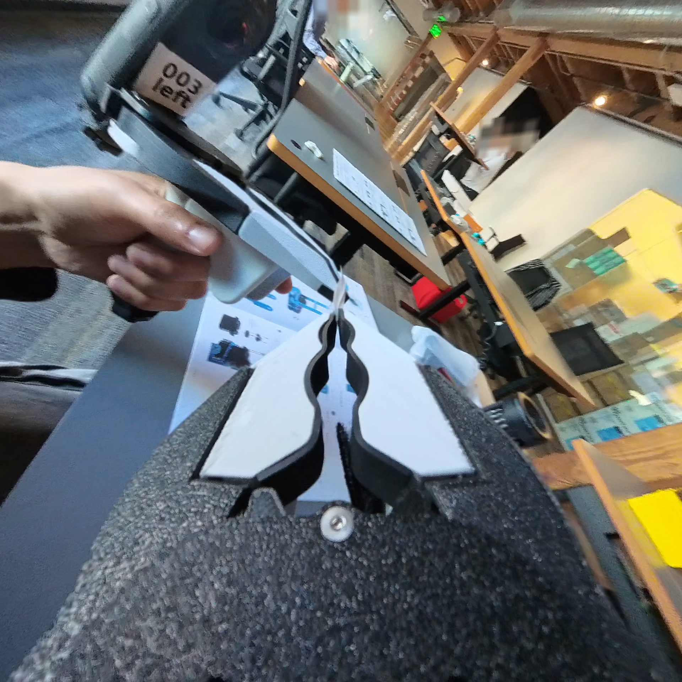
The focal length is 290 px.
pixel <34, 264> or the crumpled plastic bag at <443, 354> in front: Pixel <34, 264>
pixel <628, 535> or pixel <297, 204> in front: Pixel <628, 535>
pixel <412, 216> or pixel <648, 415> in front: Pixel <412, 216>
